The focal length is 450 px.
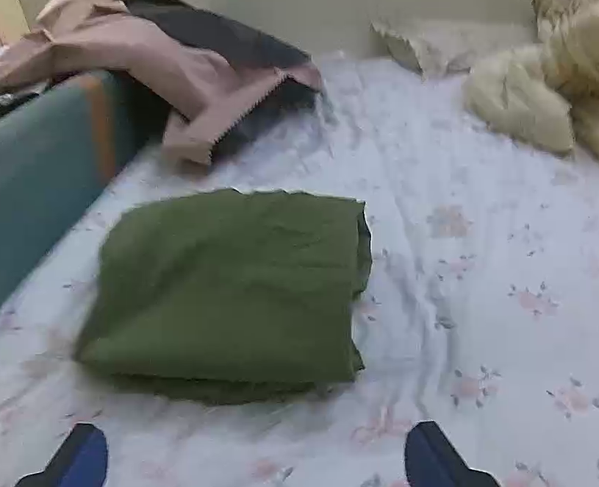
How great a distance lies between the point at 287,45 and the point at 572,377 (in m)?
0.922

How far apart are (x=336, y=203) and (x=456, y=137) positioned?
39.0 cm

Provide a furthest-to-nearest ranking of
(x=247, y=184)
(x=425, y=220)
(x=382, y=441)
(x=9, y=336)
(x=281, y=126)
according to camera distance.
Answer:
1. (x=281, y=126)
2. (x=247, y=184)
3. (x=425, y=220)
4. (x=9, y=336)
5. (x=382, y=441)

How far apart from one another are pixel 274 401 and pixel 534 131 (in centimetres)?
61.3

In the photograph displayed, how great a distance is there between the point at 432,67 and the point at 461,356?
34.85 inches

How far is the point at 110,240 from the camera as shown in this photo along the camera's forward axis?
1.472ft

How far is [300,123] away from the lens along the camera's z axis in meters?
0.880

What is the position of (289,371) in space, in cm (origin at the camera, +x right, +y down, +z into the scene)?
(-0.7, 9.9, 34.2)

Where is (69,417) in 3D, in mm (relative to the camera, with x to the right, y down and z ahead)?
(-222, 164, 373)

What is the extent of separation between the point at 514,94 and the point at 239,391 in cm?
66.8

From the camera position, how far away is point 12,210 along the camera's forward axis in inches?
19.19

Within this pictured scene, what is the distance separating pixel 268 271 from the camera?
393 millimetres

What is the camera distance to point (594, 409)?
30.5 cm

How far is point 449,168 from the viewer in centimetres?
65.4

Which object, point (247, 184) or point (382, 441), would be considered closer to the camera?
point (382, 441)

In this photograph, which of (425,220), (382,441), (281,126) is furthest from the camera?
(281,126)

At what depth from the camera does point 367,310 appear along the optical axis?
44.2 cm

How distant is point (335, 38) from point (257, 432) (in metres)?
1.267

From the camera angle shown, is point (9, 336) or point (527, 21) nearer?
point (9, 336)

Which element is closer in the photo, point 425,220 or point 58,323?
point 58,323

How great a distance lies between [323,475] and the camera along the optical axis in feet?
1.021

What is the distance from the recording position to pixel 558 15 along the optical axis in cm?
96.4

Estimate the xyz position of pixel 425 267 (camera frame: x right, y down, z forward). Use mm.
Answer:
(137, 23, 479)
